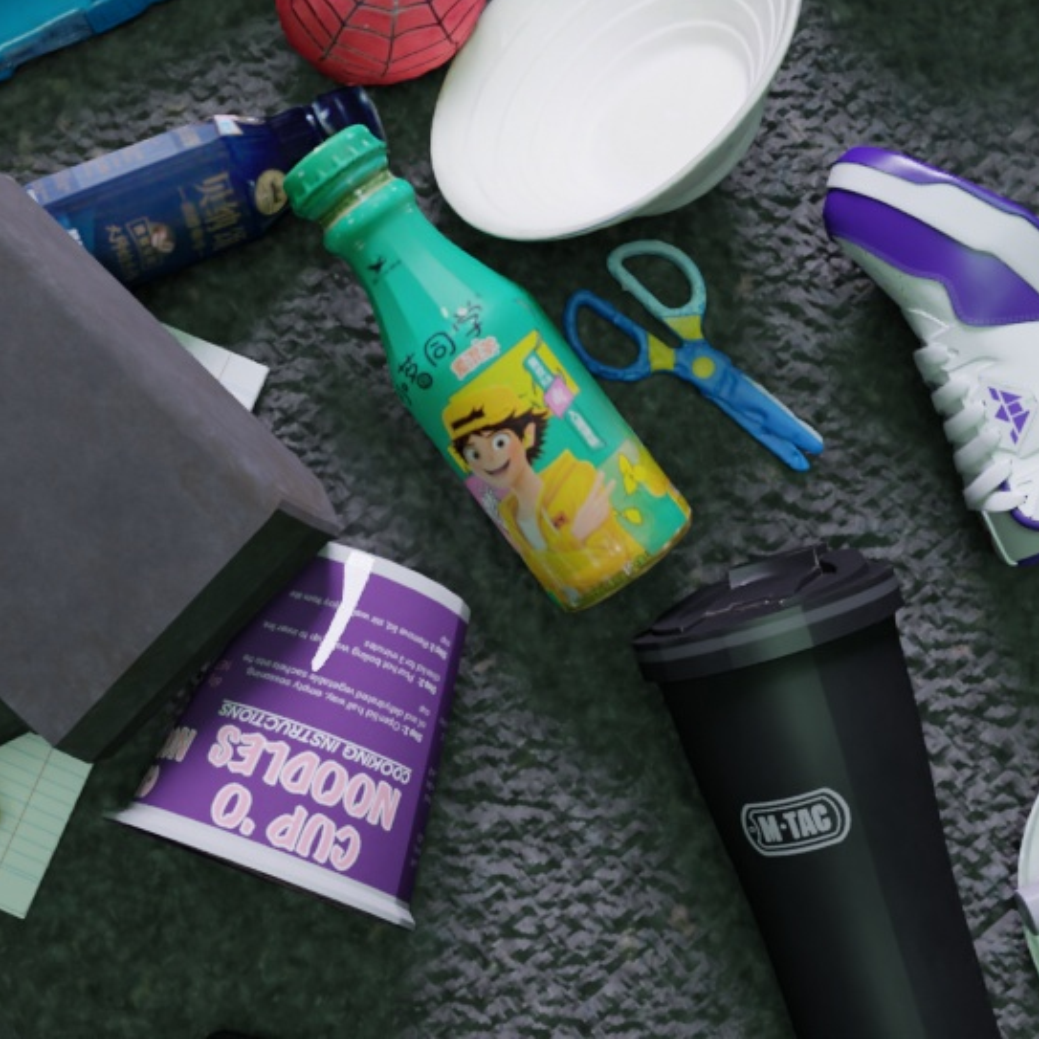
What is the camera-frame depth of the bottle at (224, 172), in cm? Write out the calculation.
Edge pixels: (69, 233), (380, 119)
Actual size parallel to the image plane ≈ 14.0 cm
Size in pixels = √((380 − 69)² + (233 − 119)²) = 331 px
Focal length ≈ 1760 px
Depth = focal length × actual size / size in pixels = 1760 × 14.0 / 331 = 74.4 cm
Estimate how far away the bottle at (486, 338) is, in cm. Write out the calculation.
Edge pixels: (314, 148), (642, 574)
Actual size parallel to the image plane ≈ 21.7 cm
Size in pixels = √((642 − 314)² + (574 − 148)²) = 538 px
Depth = focal length × actual size / size in pixels = 1760 × 21.7 / 538 = 71.0 cm
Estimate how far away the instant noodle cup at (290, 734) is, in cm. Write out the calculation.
Edge pixels: (378, 558), (260, 875)
Actual size parallel to the image plane ≈ 13.2 cm
Size in pixels = √((378 − 260)² + (875 − 558)²) = 338 px
Depth = focal length × actual size / size in pixels = 1760 × 13.2 / 338 = 68.7 cm
